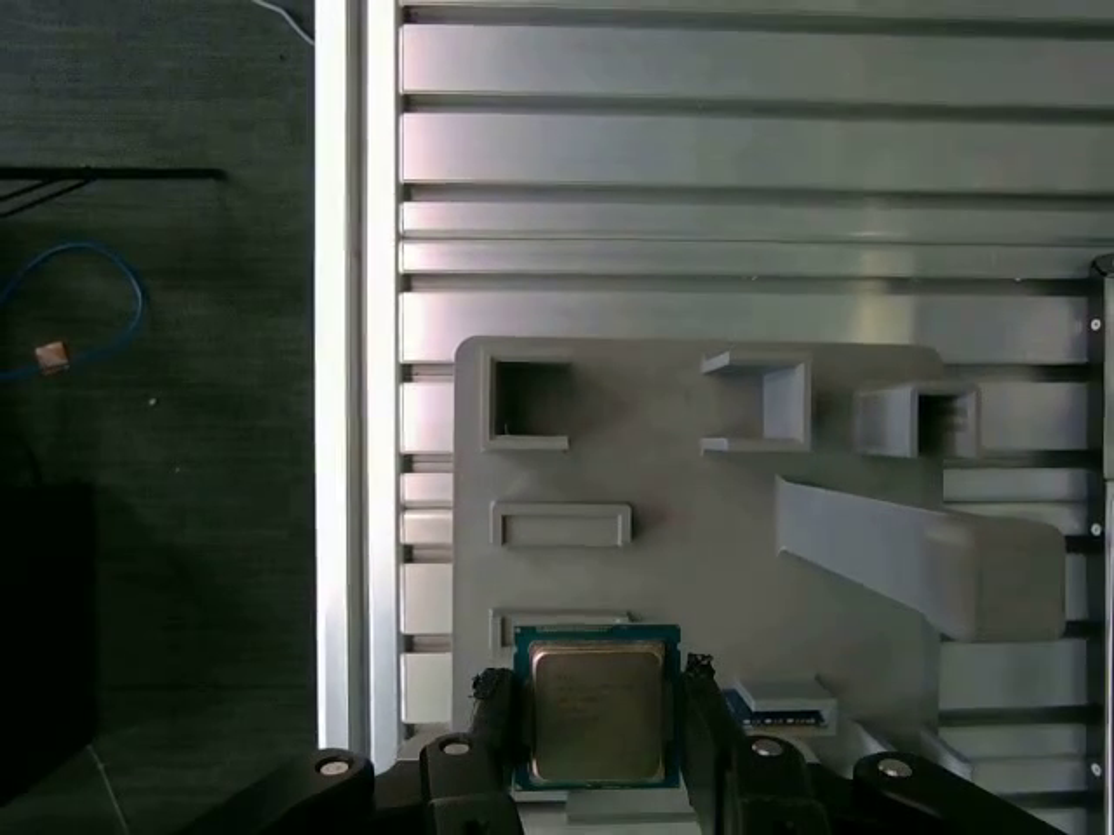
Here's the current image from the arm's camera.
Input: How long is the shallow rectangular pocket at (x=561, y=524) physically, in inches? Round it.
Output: 2 in
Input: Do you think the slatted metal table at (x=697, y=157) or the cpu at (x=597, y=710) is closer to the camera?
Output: the cpu
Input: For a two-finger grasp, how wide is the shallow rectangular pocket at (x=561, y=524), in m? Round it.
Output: 0.02 m
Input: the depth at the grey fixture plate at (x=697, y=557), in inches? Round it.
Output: 12 in
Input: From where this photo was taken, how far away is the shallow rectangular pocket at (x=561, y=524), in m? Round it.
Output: 0.29 m
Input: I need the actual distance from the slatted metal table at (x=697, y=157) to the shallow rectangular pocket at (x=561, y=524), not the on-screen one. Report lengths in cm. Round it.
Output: 17 cm
